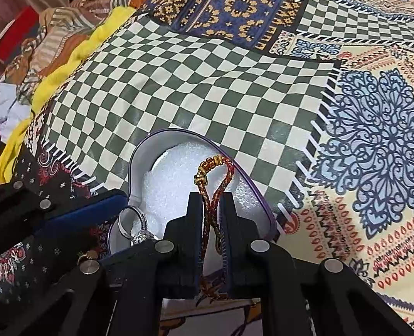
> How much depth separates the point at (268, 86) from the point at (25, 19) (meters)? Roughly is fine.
About 0.48 metres.
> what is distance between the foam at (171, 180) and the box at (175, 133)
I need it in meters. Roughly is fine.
About 0.03 metres, straight-line.
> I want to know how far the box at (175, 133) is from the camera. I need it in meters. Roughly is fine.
Depth: 0.15 metres.
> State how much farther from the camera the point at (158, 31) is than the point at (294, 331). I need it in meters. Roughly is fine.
Around 0.20 metres deeper.
